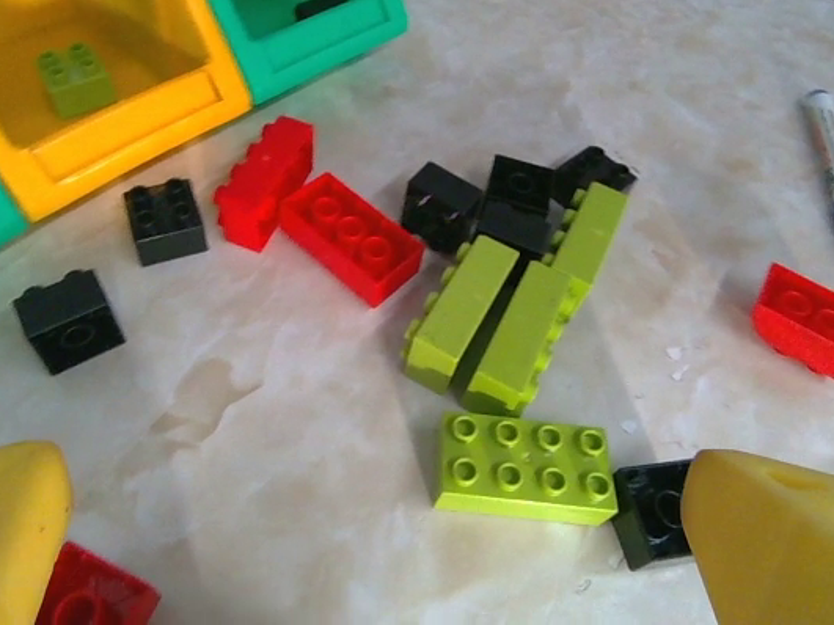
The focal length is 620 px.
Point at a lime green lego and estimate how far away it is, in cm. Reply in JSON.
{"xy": [504, 467], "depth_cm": 22.0}
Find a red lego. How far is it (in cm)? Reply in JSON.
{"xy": [806, 319], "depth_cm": 27.2}
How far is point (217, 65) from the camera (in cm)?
30.2
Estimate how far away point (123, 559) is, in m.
0.21
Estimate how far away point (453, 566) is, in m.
0.22
